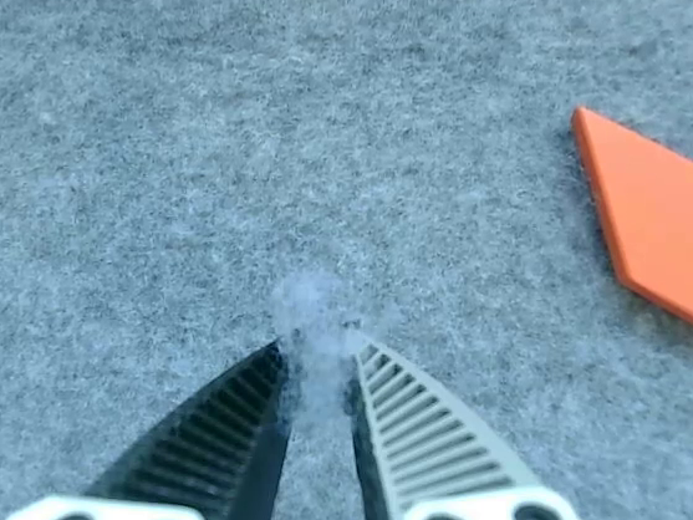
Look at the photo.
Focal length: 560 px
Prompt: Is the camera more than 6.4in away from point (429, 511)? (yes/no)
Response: no

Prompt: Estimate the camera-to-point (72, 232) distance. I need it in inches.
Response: Seen from the camera, point (72, 232) lies at a depth of 7.2in.

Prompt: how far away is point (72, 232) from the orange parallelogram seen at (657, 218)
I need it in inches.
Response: From the orange parallelogram seen at (657, 218) to point (72, 232) it is 6.8in.

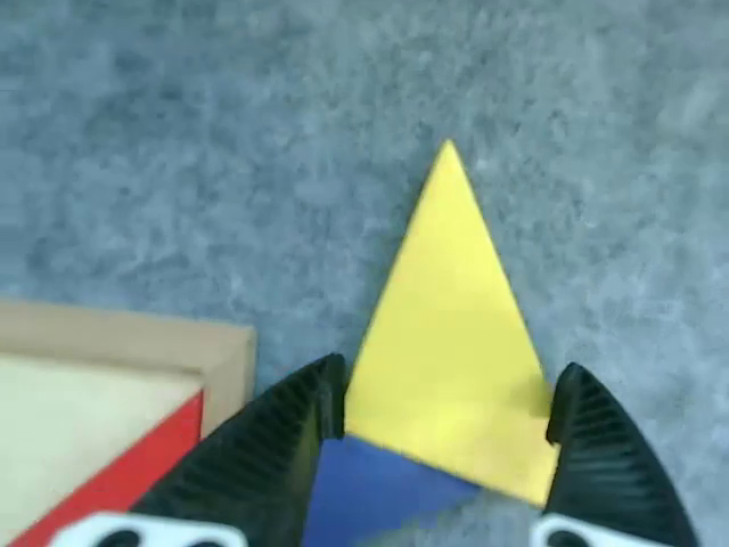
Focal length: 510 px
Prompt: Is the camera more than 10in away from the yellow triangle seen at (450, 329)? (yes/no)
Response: no

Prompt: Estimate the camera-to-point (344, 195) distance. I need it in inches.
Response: Seen from the camera, point (344, 195) lies at a depth of 4.8in.

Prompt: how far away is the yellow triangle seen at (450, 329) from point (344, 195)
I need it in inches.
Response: From point (344, 195) to the yellow triangle seen at (450, 329) it is 1.6in.

